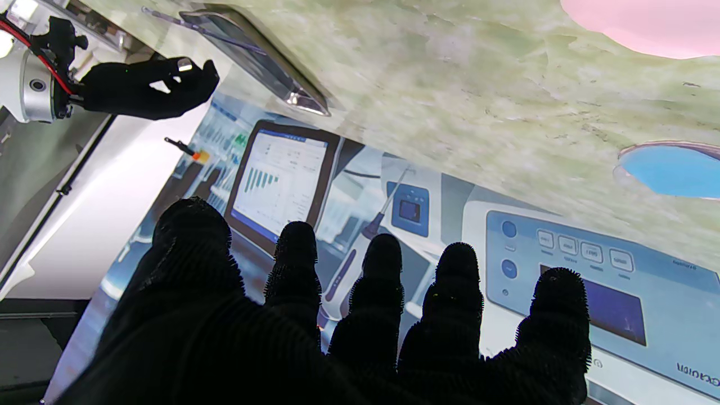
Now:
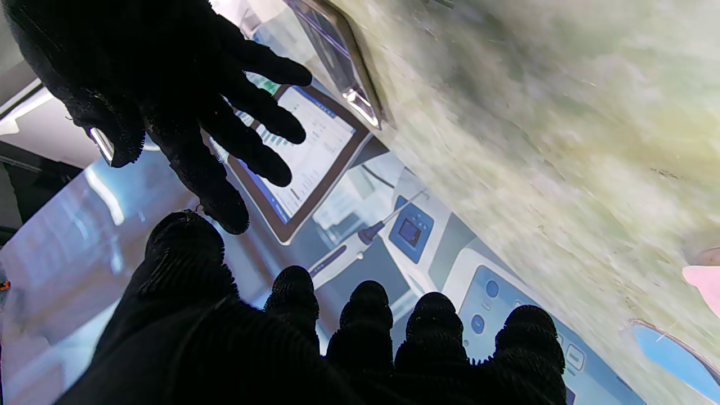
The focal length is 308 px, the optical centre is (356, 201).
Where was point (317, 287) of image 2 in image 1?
[342, 299]
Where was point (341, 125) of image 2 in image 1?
[313, 144]
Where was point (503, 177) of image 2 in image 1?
[424, 74]
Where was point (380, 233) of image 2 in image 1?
[382, 223]
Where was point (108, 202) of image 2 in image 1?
hidden
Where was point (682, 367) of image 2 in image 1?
[687, 172]
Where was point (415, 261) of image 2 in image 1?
[425, 235]
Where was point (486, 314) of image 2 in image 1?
[514, 256]
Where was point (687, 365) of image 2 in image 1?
[688, 166]
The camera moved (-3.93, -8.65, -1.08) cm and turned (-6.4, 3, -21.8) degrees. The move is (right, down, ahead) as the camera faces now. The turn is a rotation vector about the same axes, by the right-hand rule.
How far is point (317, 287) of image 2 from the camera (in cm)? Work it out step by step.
Same point in image 1: (342, 299)
Lens distortion: small
Without the rotation = (342, 299) rotated by (6.4, -3, 21.8) degrees = (298, 249)
Disparity in y = 249 - 287 = -38 px
Pixels from centre = 249 - 201 = 48 px
Depth = (focal length * move down - pixels from centre * move ahead) / disparity = (308 * (-8.65) - 48 * (-1.08)) / (-38) = (-2664.2 - (-51.84)) / (-38) = -2612.36 / (-38) = 68.7 cm
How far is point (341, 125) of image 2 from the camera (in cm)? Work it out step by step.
Same point in image 1: (313, 144)
Lens distortion: small
Without the rotation = (313, 144) rotated by (6.4, -3, 21.8) degrees = (327, 92)
Disparity in y = 92 - 125 = -33 px
Pixels from centre = 92 - 201 = -109 px
Depth = (focal length * move down - pixels from centre * move ahead) / disparity = (308 * (-8.65) - (-109) * (-1.08)) / (-33) = (-2664.2 - 117.72) / (-33) = -2781.92 / (-33) = 84.3 cm
